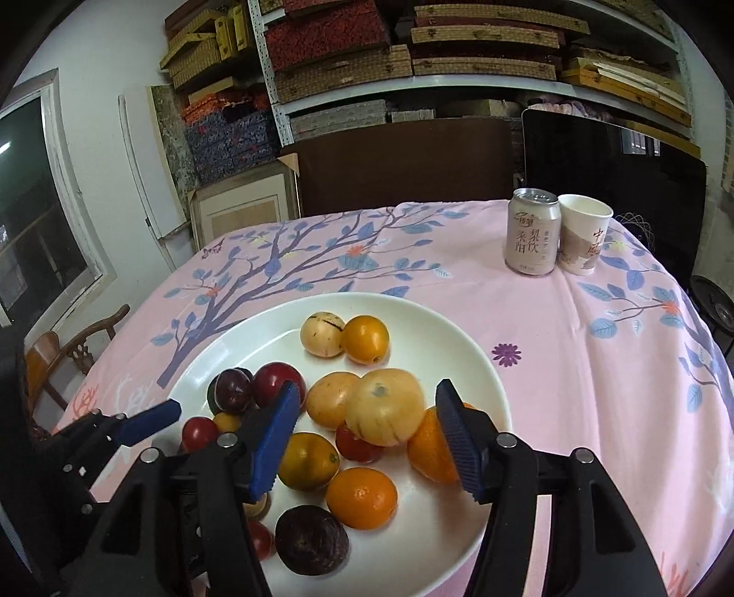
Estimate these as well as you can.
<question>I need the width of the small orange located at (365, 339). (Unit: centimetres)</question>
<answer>4</answer>
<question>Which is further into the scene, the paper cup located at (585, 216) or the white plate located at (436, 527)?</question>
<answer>paper cup</answer>
